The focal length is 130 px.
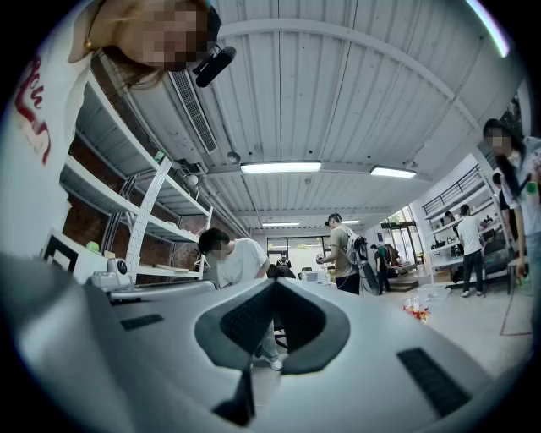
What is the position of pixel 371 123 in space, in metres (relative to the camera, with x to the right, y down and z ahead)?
(1.499, -1.391, 1.417)

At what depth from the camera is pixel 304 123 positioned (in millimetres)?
1587

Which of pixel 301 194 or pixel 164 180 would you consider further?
pixel 301 194

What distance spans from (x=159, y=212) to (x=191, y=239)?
807 millimetres

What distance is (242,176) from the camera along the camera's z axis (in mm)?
2588

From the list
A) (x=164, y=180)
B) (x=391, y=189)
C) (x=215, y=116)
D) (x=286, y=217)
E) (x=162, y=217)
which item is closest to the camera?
(x=164, y=180)

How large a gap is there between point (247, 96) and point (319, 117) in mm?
1015

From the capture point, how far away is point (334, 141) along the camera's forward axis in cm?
181.1

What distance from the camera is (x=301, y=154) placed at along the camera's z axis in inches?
82.66

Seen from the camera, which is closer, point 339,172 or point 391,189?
point 339,172

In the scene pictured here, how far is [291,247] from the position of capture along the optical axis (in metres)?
5.43

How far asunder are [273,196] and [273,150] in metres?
1.43

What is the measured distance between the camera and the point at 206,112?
4.437ft

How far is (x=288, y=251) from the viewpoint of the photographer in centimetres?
537.8

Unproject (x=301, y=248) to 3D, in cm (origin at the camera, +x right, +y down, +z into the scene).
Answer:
(121.9, 147.9, 543.8)

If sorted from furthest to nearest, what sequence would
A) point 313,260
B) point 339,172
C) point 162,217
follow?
1. point 313,260
2. point 339,172
3. point 162,217

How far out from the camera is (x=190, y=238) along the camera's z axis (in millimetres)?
1394

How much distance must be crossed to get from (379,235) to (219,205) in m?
7.06

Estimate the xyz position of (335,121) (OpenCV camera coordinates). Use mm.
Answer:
(888, -1348, 1496)

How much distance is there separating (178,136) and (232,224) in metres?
3.04

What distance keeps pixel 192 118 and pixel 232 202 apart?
2.50m

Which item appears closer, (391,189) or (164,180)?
(164,180)

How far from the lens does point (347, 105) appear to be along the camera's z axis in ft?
4.11
